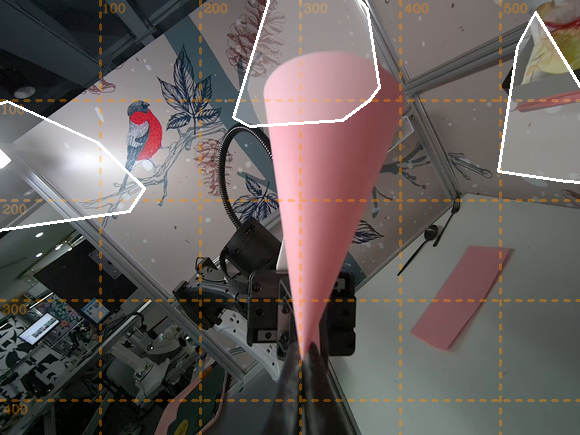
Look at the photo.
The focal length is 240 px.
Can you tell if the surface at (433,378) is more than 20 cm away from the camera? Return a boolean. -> true
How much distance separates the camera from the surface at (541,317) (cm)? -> 45.0
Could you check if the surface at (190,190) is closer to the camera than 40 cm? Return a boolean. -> false
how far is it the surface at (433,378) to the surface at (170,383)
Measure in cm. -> 125.4
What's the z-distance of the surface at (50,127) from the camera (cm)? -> 65.8
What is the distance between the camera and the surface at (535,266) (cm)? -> 52.6
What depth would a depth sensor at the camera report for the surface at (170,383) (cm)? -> 124.9
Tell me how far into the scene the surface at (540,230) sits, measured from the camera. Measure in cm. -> 57.9
